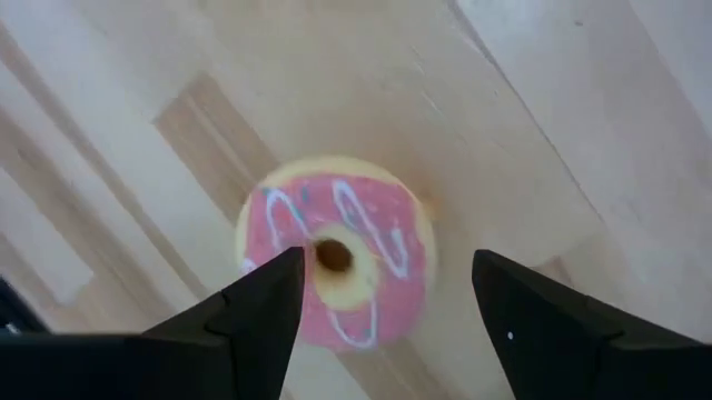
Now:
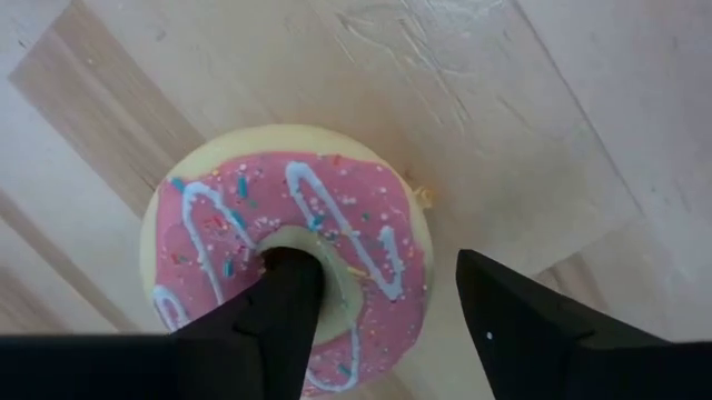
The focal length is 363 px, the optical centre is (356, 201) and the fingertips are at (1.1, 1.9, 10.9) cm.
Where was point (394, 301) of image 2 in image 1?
[401, 279]
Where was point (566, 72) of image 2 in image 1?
[538, 117]
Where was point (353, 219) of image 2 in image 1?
[375, 221]
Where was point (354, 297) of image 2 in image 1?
[373, 275]
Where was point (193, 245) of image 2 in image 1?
[271, 232]
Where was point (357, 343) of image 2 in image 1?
[375, 310]
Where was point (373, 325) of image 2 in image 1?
[386, 296]
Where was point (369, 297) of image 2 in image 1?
[384, 275]
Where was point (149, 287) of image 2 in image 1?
[240, 259]
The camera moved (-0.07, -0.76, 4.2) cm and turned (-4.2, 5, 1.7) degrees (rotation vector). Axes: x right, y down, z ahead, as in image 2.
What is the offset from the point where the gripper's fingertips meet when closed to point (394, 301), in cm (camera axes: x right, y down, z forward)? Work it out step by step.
Same point in image 1: (401, 279)
Lens distortion: small
Without the rotation = (401, 279) rotated by (4.2, -5, -1.7) degrees = (371, 250)
Parallax in y = 250 - 301 = -51 px
Pixels from centre = 250 - 201 = 49 px
Depth = (focal length · move down - pixels from centre · move ahead) / parallax = (363 · (-0.76) - 49 · 4.2) / (-51) = (-275.88 - 205.8) / (-51) = -481.68 / (-51) = 9.4 cm
Right of the camera = (x - centre x) · depth / focal length = (394 - 356) · 9.4 / 363 = 1.0 cm
Down from the camera = (y - centre y) · depth / focal length = (301 - 201) · 9.4 / 363 = 2.6 cm
From the fingertips = (right, down, depth) - fingertips = (1.0, 2.6, 9.4) - (1.1, 1.9, 10.9) = (-0.1, 0.7, -1.5) cm
Is that point where the fingertips would close? yes
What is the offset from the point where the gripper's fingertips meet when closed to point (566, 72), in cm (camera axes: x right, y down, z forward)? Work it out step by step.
Same point in image 1: (538, 117)
Lens distortion: small
Without the rotation = (538, 117) rotated by (4.2, -5, -1.7) degrees = (500, 87)
Parallax in x = 500 - 566 = -66 px
Pixels from centre = 500 - 356 = 144 px
Depth = (focal length · move right - pixels from centre · move ahead) / parallax = (363 · (-0.07) - 144 · 4.2) / (-66) = (-25.41 - 604.8) / (-66) = -630.21 / (-66) = 9.5 cm
Right of the camera = (x - centre x) · depth / focal length = (566 - 356) · 9.5 / 363 = 5.5 cm
Down from the camera = (y - centre y) · depth / focal length = (72 - 201) · 9.5 / 363 = -3.4 cm
From the fingertips = (right, down, depth) - fingertips = (5.5, -3.4, 9.5) - (1.1, 1.9, 10.9) = (4.4, -5.3, -1.4) cm
Is that point where the fingertips would close? no
